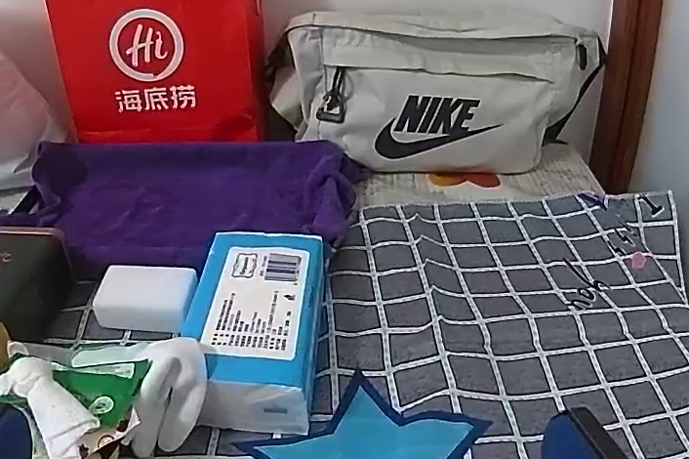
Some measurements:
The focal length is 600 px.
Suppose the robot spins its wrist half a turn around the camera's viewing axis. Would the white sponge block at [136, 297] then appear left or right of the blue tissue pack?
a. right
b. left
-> a
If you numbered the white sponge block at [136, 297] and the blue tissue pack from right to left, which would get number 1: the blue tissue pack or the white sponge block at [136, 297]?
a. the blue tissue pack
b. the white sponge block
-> a
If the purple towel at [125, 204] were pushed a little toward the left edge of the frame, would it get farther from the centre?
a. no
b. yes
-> b
